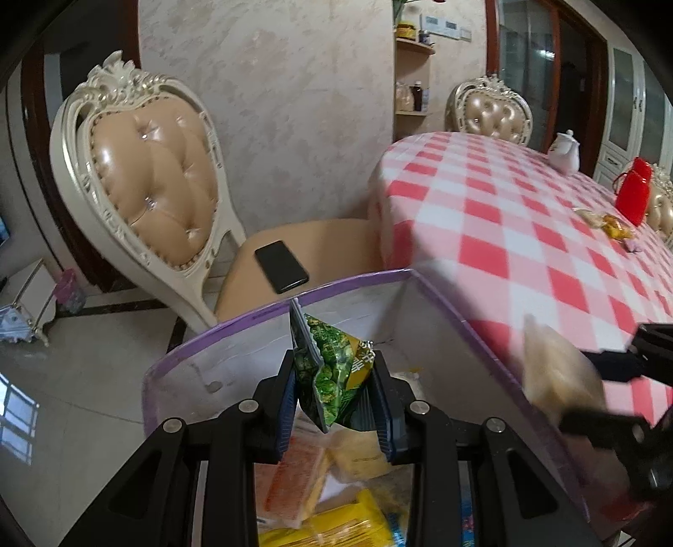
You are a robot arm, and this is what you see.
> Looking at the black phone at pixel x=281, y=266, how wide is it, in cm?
8.3 cm
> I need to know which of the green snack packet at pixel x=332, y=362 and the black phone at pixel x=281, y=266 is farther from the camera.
the black phone
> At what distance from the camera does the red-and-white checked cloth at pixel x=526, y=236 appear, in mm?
252 mm
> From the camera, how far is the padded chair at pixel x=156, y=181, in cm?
33.5 cm
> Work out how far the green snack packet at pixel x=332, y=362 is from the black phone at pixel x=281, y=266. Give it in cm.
49.6 cm
